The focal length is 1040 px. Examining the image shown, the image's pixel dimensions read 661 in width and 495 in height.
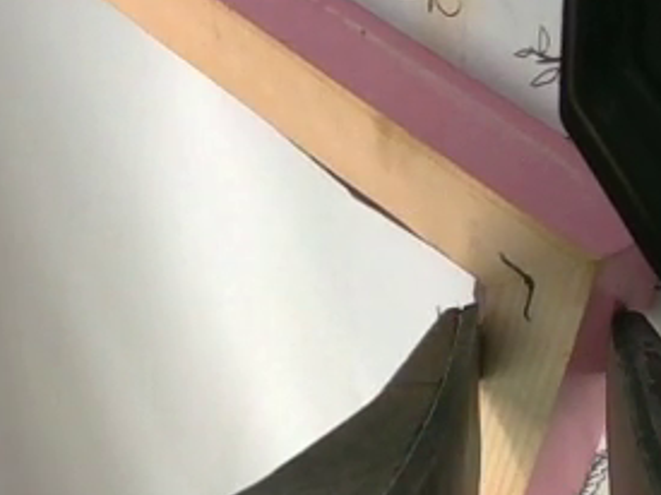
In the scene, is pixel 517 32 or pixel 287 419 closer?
pixel 517 32

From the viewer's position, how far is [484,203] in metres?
0.14

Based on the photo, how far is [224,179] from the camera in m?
0.23

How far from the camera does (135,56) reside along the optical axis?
235 mm

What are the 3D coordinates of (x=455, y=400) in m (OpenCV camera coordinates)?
(0.014, 0.017, 0.115)

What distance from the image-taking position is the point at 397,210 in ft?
0.52

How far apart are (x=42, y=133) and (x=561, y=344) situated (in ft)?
0.61

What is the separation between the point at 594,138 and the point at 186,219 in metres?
0.18

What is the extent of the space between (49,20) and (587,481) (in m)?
0.17

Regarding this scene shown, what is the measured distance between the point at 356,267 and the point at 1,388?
21.9 cm

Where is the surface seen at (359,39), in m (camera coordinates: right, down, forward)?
(0.005, -0.033, 0.165)

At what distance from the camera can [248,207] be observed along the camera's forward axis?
0.23 meters

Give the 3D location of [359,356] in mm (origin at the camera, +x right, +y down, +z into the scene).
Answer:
(7, 22, 213)

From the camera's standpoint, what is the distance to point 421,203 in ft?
0.50

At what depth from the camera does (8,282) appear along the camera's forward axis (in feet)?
1.14

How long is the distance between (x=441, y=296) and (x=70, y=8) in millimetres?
118

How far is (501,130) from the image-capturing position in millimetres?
148

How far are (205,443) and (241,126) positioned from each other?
100 mm

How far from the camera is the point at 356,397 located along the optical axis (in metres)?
0.22
